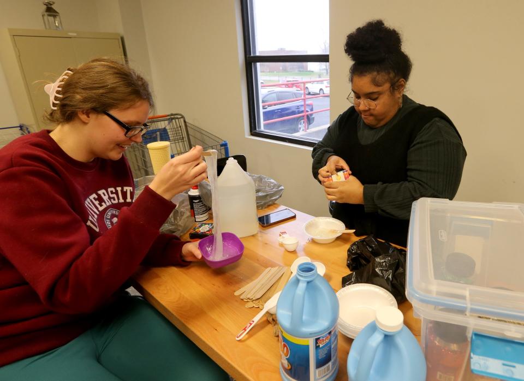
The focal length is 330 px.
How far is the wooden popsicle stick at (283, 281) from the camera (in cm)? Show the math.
Endpoints: (290, 270), (276, 291)
Physical size ≈ 7.5 cm
Size in pixels = √((290 − 276)² + (291 − 270)²) = 25 px
Distance = focal length × physical size / size in pixels = 330 × 7.5 / 25 = 99.0 cm
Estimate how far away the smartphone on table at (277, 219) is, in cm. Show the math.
Endpoints: (259, 223), (293, 212)
Physical size ≈ 15.7 cm
Size in pixels = √((293 − 259)² + (223 − 212)²) = 36 px
Distance = focal length × physical size / size in pixels = 330 × 15.7 / 36 = 143.9 cm
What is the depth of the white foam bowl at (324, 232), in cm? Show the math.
Endpoints: (303, 228), (345, 228)
Physical size ≈ 16.0 cm
Size in pixels = 345 − 303 = 42 px
Distance = focal length × physical size / size in pixels = 330 × 16.0 / 42 = 125.7 cm
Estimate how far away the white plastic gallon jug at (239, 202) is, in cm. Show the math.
Endpoints: (233, 158), (239, 237)
Physical size ≈ 30.3 cm
Size in pixels = √((239 − 233)² + (237 − 158)²) = 79 px
Distance = focal length × physical size / size in pixels = 330 × 30.3 / 79 = 126.6 cm
